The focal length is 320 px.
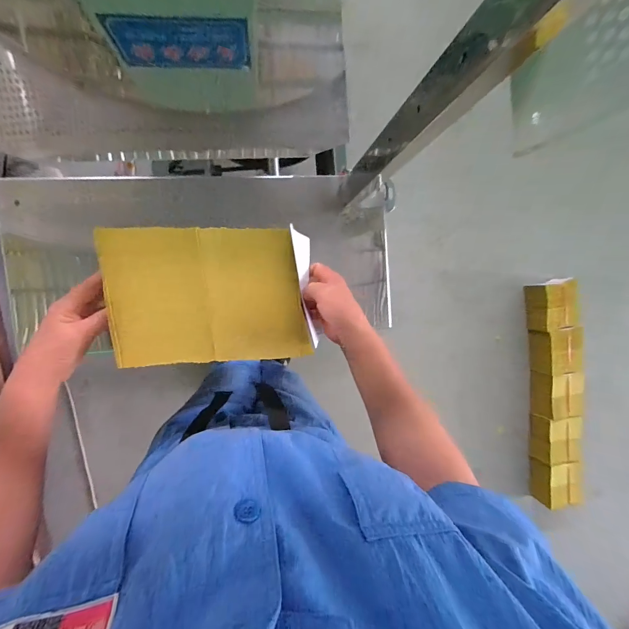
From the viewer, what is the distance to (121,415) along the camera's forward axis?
3.917 feet

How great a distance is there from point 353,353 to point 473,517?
0.209 m

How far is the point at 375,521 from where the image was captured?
0.217 metres

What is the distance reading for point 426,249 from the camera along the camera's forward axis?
132.5 cm

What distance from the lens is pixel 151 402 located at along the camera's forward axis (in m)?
1.268

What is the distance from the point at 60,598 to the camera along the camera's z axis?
0.175m

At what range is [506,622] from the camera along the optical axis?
17.7 cm

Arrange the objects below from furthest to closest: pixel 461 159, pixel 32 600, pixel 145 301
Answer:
pixel 461 159
pixel 145 301
pixel 32 600

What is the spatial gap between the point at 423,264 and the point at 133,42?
114.9cm

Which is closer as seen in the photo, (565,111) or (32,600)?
(32,600)

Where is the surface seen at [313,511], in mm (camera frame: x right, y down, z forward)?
(-1, 136, 221)

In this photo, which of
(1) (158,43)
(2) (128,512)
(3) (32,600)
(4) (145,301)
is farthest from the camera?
(1) (158,43)

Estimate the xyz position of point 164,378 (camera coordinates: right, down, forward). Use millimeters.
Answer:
(-607, 261, 1295)

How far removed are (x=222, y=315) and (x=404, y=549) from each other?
0.298 metres

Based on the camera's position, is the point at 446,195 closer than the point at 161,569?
No

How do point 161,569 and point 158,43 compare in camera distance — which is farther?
point 158,43

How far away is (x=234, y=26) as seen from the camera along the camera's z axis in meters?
0.558

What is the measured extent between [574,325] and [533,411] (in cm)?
41.8

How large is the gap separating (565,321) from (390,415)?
1309 mm

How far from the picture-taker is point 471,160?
41.99 inches

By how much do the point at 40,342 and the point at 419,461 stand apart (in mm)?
456

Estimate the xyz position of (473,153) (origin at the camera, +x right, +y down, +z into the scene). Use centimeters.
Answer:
(52.2, -53.0, 105.4)

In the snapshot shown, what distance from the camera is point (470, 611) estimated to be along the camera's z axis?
0.593 feet
